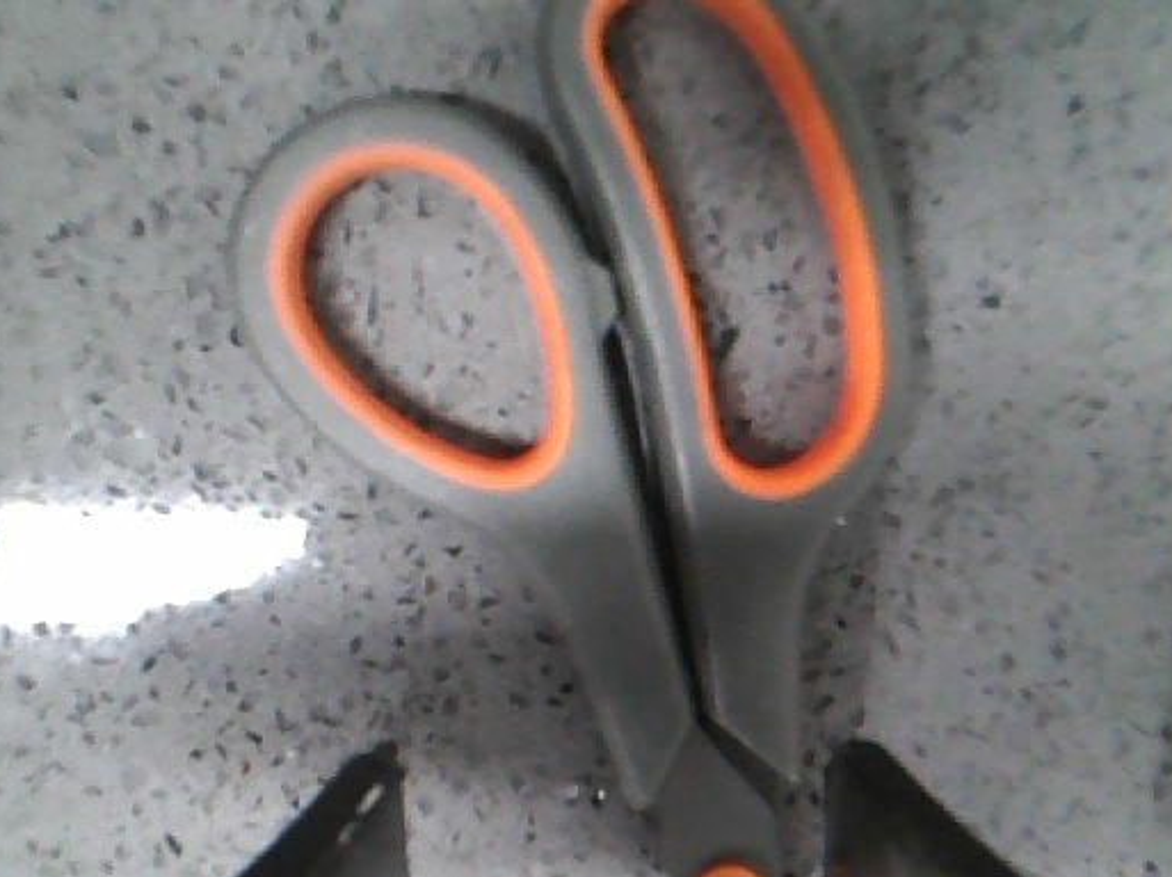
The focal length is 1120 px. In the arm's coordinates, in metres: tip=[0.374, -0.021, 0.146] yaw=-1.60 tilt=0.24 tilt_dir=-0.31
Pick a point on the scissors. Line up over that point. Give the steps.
Scissors: at (668, 546)
Going straight down, the gripper lands at: (606, 741)
Offset right in the image ≈ 0.008 m
Offset up in the image ≈ 0.025 m
Image right, in the arm's axes = (cos(yaw), sin(yaw)) = (cos(-1.60), sin(-1.60)) = (-0.029, -1.000)
Image up, in the arm's axes = (-sin(yaw), cos(yaw)) = (1.000, -0.029)
Move = offset right × image right + offset up × image up = 0.008 × (-0.029, -1.000) + 0.025 × (1.000, -0.029) = (0.025, -0.009) m
New position = tip + move = (0.374, -0.021) + (0.025, -0.009) = (0.399, -0.030) m
Distance to move = √(0.025² + (-0.009)²) = 0.027 m
Already lined up (within 0.02 m)? 0.027 ≥ 0.02, so no
